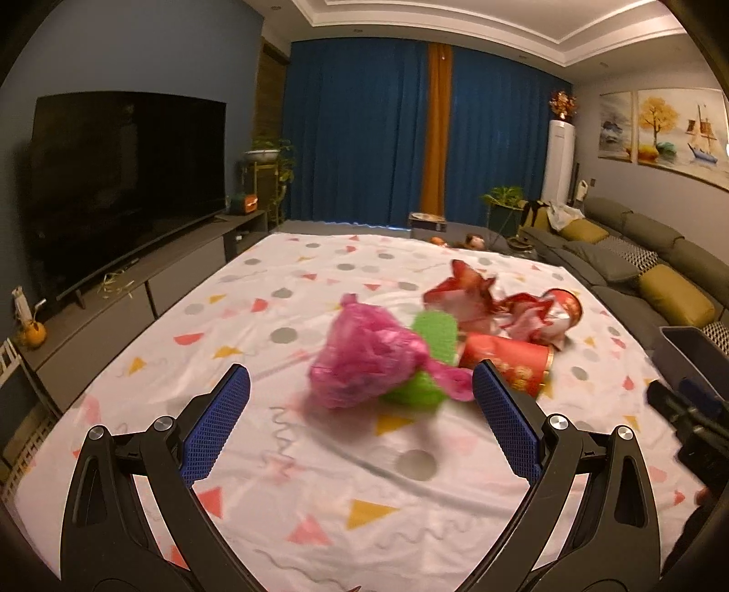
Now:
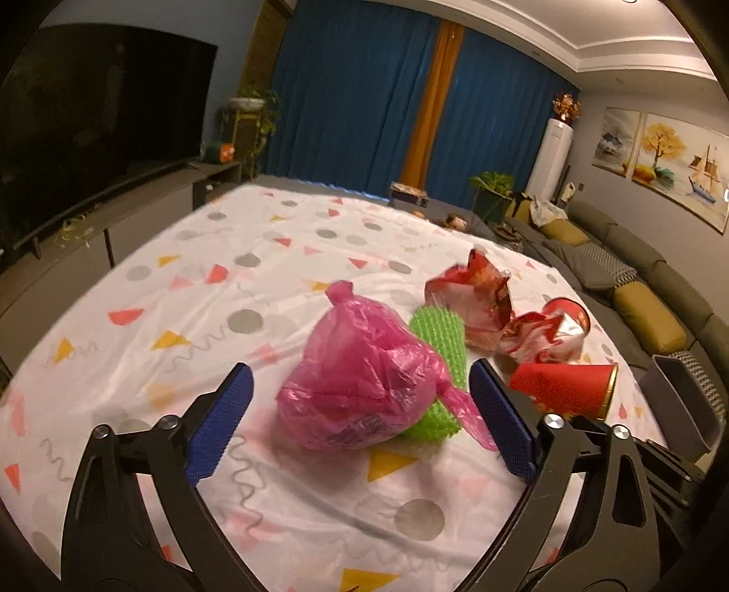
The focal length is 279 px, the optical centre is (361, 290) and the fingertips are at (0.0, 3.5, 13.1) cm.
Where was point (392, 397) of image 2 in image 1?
[379, 359]
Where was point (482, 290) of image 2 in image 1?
[470, 290]
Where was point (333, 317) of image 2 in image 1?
[342, 316]
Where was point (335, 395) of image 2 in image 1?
[345, 366]
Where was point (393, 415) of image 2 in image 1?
[381, 373]
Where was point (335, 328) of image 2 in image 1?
[343, 323]
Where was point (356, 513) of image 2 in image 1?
[365, 457]
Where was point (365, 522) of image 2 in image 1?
[372, 464]
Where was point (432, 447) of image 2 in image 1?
[427, 412]
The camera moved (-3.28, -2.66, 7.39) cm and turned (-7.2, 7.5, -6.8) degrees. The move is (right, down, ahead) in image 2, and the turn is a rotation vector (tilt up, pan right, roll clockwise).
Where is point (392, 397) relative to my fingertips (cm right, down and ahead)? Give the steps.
Match in image 1: (379, 359)
Lens distortion: small
Without the rotation = (379, 359) rotated by (7.2, -7.5, 6.8) degrees = (336, 322)
Shift in y = 322 − 397 = -75 px
Pixels from centre = 322 − 290 = 32 px
Depth = (focal length × move down − pixels from centre × move ahead) ÷ shift = (279 × (-2.66) − 32 × 7.39) ÷ (-75) = (-742.14 − 236.48) ÷ (-75) = -978.62 ÷ (-75) = 13.0 cm
Right of the camera ≈ 1.5 cm
Down from the camera ≈ 5.3 cm
Offset = (right, down, depth) − fingertips = (1.5, 5.3, 13.0) − (0.0, 3.5, 13.1) = (1.5, 1.8, -0.1) cm
Between the fingers? maybe
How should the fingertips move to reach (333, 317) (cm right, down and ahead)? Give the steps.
Match in image 1: (342, 316)
Lens distortion: small
Without the rotation = (342, 316) rotated by (7.2, -7.5, 6.8) degrees = (304, 276)
Shift in y = 276 − 317 = -41 px
Pixels from centre = 276 − 290 = -14 px
Depth = (focal length × move down − pixels from centre × move ahead) ÷ shift = (279 × (-2.66) − (-14) × 7.39) ÷ (-41) = (-742.14 − (-103.46)) ÷ (-41) = -638.68 ÷ (-41) = 15.6 cm
Right of the camera = (x − centre x) × depth ÷ focal length = (333 − 361) × 15.6 ÷ 279 = -1.6 cm
Down from the camera = (y − centre y) × depth ÷ focal length = (317 − 290) × 15.6 ÷ 279 = 1.5 cm
Offset = (right, down, depth) − fingertips = (-1.6, 1.5, 15.6) − (0.0, 3.5, 13.1) = (-1.6, -2.0, 2.5) cm
Between the fingers? no
